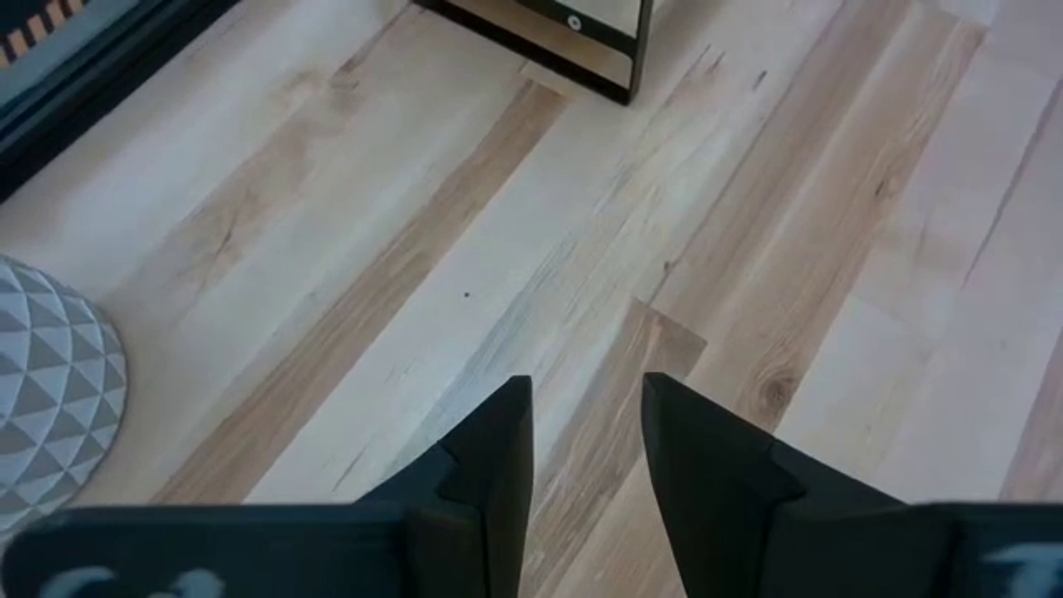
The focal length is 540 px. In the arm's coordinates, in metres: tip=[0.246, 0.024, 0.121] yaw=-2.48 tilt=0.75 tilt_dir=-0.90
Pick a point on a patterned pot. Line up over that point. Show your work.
Patterned pot: at (60, 348)
Going straight down, the gripper lands at: (563, 470)
Offset right in the picture ≈ -0.208 m
Offset up in the picture ≈ 0.044 m
Picture right, in the arm's axes = (cos(yaw), sin(yaw)) = (cos(-2.48), sin(-2.48)) = (-0.789, -0.614)
Picture up, in the arm's axes = (-sin(yaw), cos(yaw)) = (0.614, -0.789)
Move = offset right × picture right + offset up × picture up = -0.208 × (-0.789, -0.614) + 0.044 × (0.614, -0.789) = (0.191, 0.093) m
Goal = tip + move = (0.246, 0.024) + (0.191, 0.093) = (0.437, 0.117) m
Distance to move = √(0.191² + 0.093²) = 0.212 m
Lined up already (within 0.02 m)? 0.212 ≥ 0.02, so no
